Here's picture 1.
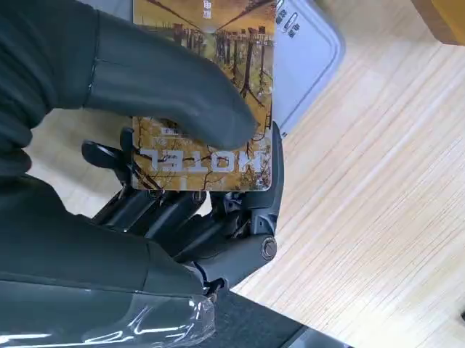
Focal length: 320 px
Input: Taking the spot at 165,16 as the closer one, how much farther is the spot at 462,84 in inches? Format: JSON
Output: {"result_in": 3.3}
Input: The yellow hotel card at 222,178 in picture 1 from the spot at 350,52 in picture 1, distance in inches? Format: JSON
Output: {"result_in": 4.5}
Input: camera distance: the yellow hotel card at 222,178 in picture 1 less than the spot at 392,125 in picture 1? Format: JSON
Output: {"result": true}
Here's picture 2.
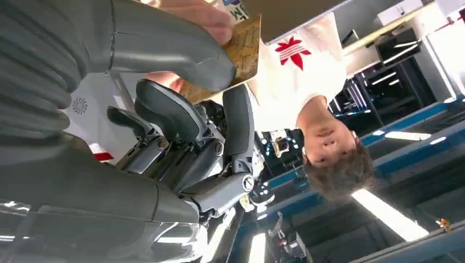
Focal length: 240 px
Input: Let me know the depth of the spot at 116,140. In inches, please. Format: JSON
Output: {"result_in": 51.6}
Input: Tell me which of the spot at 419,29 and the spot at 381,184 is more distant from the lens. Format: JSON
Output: {"result": "spot at 381,184"}
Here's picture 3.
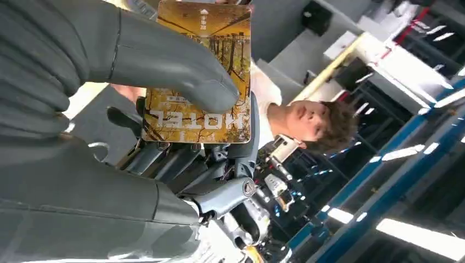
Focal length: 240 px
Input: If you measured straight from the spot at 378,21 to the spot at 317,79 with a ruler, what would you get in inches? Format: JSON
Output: {"result_in": 104.4}
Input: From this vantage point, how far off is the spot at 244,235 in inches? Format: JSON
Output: {"result_in": 68.2}
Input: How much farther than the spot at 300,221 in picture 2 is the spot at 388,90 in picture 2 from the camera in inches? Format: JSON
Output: {"result_in": 56.4}
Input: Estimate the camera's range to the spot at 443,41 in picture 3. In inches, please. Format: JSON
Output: {"result_in": 195.8}
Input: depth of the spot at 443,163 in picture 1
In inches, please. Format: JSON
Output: {"result_in": 8.5}
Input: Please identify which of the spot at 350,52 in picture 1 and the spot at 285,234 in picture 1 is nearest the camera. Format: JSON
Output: {"result": "spot at 350,52 in picture 1"}
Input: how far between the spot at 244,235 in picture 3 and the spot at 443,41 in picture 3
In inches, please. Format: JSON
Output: {"result_in": 238.9}
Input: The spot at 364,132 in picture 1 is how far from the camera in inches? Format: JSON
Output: {"result_in": 7.7}
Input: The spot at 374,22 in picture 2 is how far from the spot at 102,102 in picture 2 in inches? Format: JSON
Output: {"result_in": 102.1}
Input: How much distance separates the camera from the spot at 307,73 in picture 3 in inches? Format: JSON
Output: {"result_in": 103.3}
